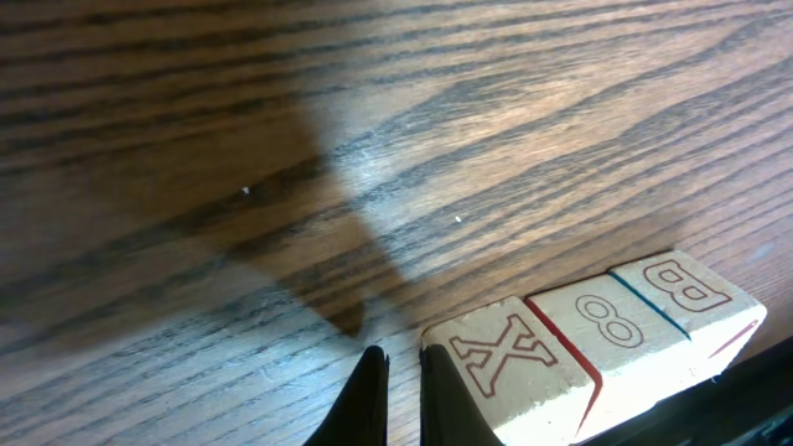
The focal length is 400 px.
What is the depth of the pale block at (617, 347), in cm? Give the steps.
Real size ~ 3.8 cm
Edge pixels: (593, 278), (640, 411)
Size in the image = sqrt((640 - 593)**2 + (411 - 278)**2) = 141 px
Distance from the camera = focal length * real size / size in the image = 400 * 3.8 / 141 = 10.8 cm
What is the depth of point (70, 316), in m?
0.067
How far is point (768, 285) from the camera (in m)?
0.186
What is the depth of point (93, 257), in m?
0.063
